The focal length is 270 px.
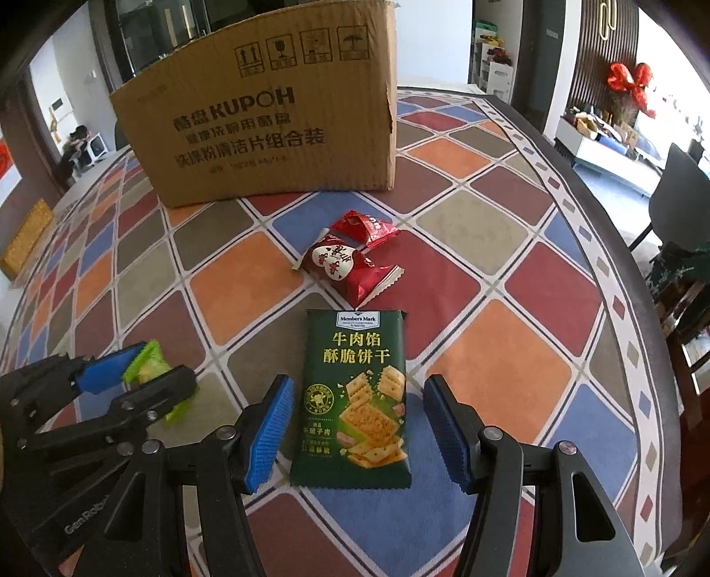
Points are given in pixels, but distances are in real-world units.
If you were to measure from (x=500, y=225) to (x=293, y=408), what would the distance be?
0.184 meters

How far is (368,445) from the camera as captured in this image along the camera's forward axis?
103 millimetres

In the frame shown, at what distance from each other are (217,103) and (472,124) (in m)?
0.314

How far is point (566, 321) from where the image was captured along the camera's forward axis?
0.134 metres

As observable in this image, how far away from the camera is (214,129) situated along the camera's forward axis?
0.150m

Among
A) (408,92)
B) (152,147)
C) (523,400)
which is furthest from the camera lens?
(408,92)

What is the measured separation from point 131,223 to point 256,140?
0.693 ft

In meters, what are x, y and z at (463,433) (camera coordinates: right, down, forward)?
(0.033, 0.040, 0.075)

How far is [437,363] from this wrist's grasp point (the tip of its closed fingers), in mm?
39

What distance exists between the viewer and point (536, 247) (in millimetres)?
166

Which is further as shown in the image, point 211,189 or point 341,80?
point 211,189

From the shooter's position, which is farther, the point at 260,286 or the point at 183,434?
the point at 260,286

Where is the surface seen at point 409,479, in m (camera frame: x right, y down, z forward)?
(0.022, 0.074, 0.099)

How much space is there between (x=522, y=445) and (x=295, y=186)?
0.723 feet

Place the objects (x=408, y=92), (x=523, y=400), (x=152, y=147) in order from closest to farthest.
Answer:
(x=523, y=400) → (x=152, y=147) → (x=408, y=92)

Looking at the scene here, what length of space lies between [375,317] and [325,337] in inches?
1.00

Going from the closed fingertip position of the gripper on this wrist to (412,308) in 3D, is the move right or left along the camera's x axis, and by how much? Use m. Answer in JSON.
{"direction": "right", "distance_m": 0.028}

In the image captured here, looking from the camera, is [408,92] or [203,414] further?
[408,92]

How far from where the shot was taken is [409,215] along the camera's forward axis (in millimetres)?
187

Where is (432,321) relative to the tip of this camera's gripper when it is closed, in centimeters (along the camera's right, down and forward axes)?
(3.8, -2.8, 1.3)

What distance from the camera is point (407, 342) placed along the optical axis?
136 mm

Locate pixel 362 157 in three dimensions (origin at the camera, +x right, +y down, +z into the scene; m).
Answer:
(0.003, -0.105, 0.173)

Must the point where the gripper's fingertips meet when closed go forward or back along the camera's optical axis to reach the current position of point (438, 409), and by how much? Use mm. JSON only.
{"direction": "back", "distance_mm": 34}

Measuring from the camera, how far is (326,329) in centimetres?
13.0

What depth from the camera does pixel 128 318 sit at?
158 mm

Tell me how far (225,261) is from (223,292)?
28 millimetres

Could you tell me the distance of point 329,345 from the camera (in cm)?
12.6
